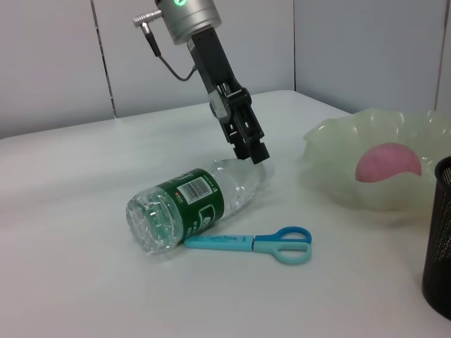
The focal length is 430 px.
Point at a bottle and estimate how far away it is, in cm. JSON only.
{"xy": [168, 213], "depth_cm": 39.3}
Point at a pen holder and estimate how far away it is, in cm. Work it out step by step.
Position in the image: (437, 267)
Opposite edges: (436, 165), (436, 310)
Size in the image = 310 - 165 = 145 px
Real size ~ 10.9 cm
Distance from the camera = focal length * real size / size in the image = 430 * 10.9 / 145 = 32.3 cm
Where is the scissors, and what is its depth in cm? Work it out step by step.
Position in the image: (271, 244)
Opposite edges: (185, 245), (310, 245)
Size in the image = 310 - 185 = 125 px
Real size ~ 12.0 cm
Distance from the camera = focal length * real size / size in the image = 430 * 12.0 / 125 = 41.3 cm
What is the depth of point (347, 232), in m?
0.429
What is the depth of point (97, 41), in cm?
79.3
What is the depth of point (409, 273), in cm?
36.6
